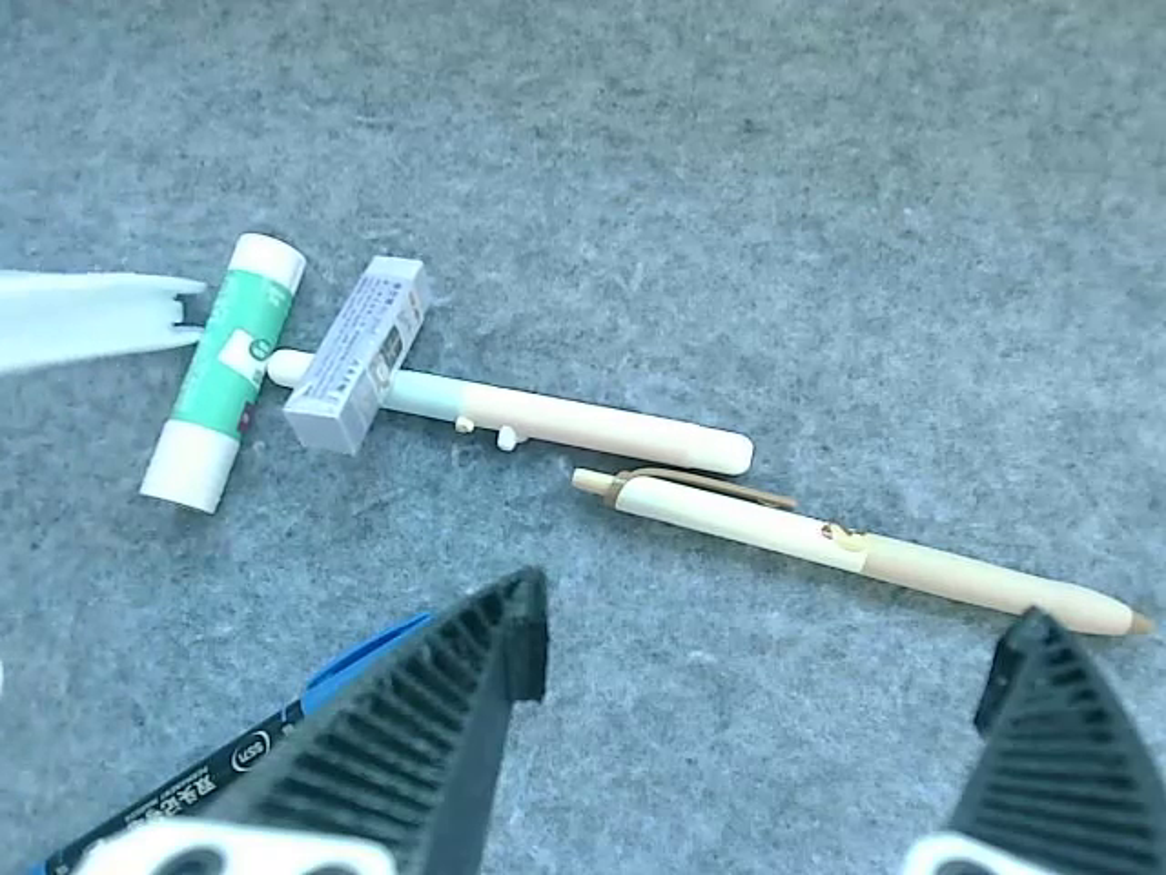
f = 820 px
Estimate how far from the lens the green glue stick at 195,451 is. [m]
0.221 metres
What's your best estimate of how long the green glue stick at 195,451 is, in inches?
3.1 inches
